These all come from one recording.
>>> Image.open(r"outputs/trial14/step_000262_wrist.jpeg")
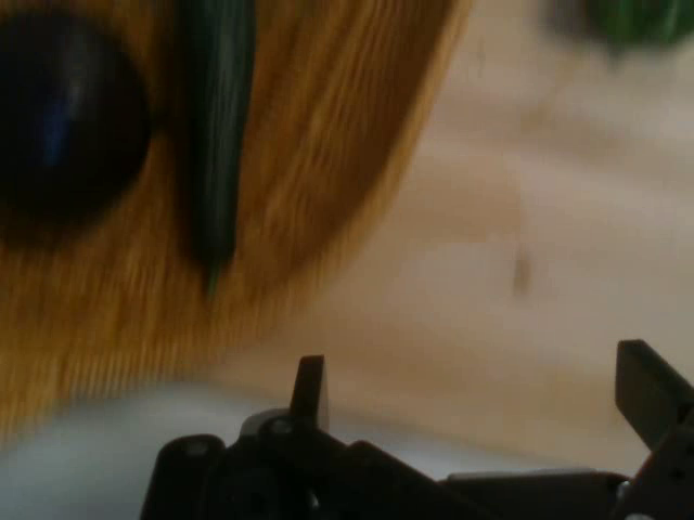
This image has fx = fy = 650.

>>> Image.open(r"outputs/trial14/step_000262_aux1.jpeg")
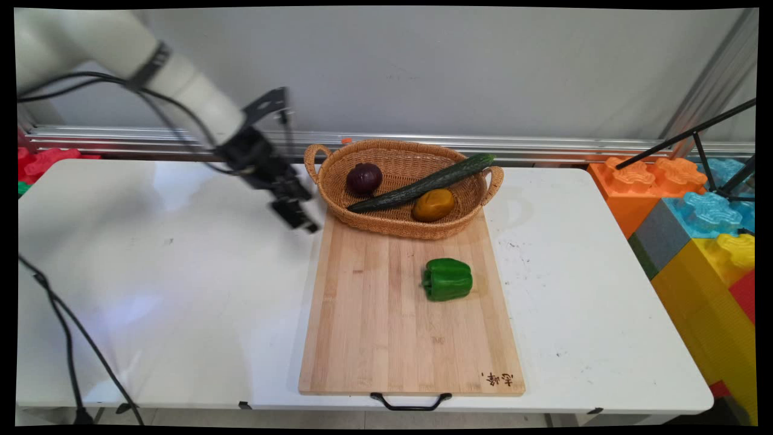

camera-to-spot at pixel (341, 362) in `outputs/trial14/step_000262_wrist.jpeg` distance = 11.8 inches.
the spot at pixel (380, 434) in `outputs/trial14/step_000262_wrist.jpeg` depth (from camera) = 11.6 inches.
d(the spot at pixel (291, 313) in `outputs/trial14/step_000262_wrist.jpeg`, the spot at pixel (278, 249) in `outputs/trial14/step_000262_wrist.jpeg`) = 1.2 inches.
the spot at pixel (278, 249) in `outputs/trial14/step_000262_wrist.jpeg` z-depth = 11.7 inches.
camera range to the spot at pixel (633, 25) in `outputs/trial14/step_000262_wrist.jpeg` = 13.0 inches.
